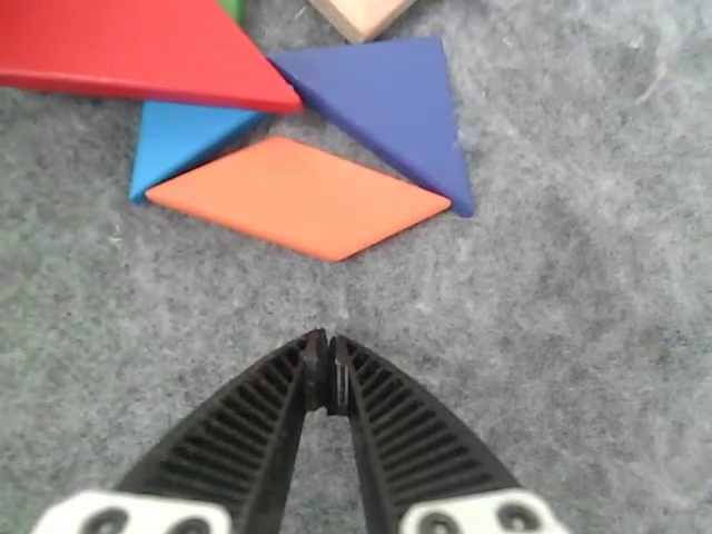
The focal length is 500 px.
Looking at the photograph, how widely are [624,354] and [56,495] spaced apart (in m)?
0.160

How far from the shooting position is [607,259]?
15.3 cm

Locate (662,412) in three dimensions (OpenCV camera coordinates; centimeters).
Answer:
(9.5, 4.6, 15.4)

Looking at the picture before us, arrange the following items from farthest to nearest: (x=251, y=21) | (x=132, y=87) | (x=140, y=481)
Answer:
(x=251, y=21)
(x=132, y=87)
(x=140, y=481)

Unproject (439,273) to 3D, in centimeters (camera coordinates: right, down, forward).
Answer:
(2.5, 0.3, 14.3)

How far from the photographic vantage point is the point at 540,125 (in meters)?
0.151

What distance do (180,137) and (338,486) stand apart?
99 mm

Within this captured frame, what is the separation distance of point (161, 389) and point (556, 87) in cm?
14.1

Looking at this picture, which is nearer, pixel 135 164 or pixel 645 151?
pixel 135 164

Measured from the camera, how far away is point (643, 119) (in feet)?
0.517

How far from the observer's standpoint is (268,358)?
0.372 feet

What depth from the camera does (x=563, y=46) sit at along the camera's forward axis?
6.05 inches

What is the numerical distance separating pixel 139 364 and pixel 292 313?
1.58 inches

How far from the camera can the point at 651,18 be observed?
0.524ft

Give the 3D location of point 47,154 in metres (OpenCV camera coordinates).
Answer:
(-0.076, -0.027, 0.127)

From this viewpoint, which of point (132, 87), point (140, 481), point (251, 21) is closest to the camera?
point (140, 481)

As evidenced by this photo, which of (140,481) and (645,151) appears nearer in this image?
(140,481)

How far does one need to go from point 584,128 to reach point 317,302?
9.6 cm

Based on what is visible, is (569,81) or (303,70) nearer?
(303,70)

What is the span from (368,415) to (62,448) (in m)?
0.080

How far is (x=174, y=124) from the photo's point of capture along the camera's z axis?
12.4 centimetres

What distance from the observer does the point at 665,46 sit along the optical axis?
0.160 meters

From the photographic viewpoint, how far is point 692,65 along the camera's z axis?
162 mm
